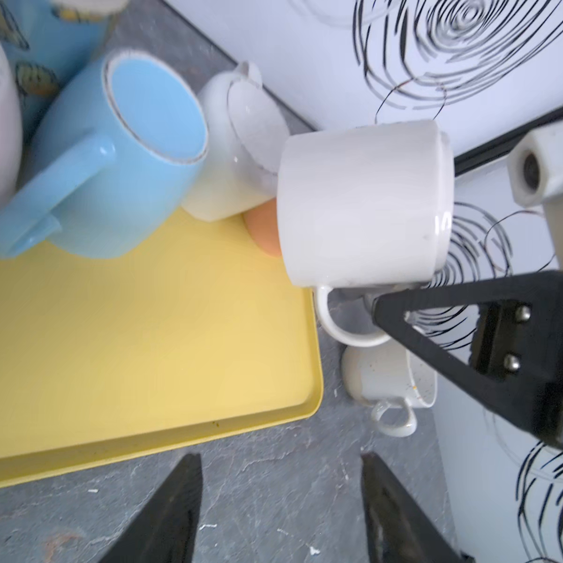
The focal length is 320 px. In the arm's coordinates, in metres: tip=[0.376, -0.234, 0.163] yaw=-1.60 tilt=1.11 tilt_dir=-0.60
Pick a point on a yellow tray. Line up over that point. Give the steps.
Yellow tray: pixel (42, 364)
Spot straight below the gripper: (91, 449)
Error right in the picture ≈ -0.033 m
Error up in the picture ≈ 0.043 m
Picture right, in the arm's axes = (cos(yaw), sin(yaw)) = (cos(-1.60), sin(-1.60)) = (-0.029, -1.000)
Picture up, in the arm's axes = (-sin(yaw), cos(yaw)) = (1.000, -0.029)
Move = error right * picture right + error up * picture up = -0.033 * (-0.029, -1.000) + 0.043 * (1.000, -0.029) = (0.044, 0.032) m
New position = tip + move = (0.376, -0.234) + (0.044, 0.032) = (0.420, -0.202) m
Distance to move = sqrt(0.044^2 + 0.032^2) = 0.054 m
Lined up already (within 0.02 m)? 0.054 >= 0.02, so no
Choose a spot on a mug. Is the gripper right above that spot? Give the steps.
Mug: pixel (117, 149)
Spot straight below the gripper: (91, 449)
Error right in the picture ≈ -0.046 m (as if seen from straight overhead; perspective puts the point's pixel right of the landing spot)
Error up in the picture ≈ 0.121 m
Picture right, in the arm's axes = (cos(yaw), sin(yaw)) = (cos(-1.60), sin(-1.60)) = (-0.029, -1.000)
Picture up, in the arm's axes = (-sin(yaw), cos(yaw)) = (1.000, -0.029)
Move = error right * picture right + error up * picture up = -0.046 * (-0.029, -1.000) + 0.121 * (1.000, -0.029) = (0.122, 0.042) m
New position = tip + move = (0.376, -0.234) + (0.122, 0.042) = (0.498, -0.192) m
Distance to move = sqrt(0.122^2 + 0.042^2) = 0.129 m
Lined up (within 0.02 m)? 0.129 >= 0.02, so no
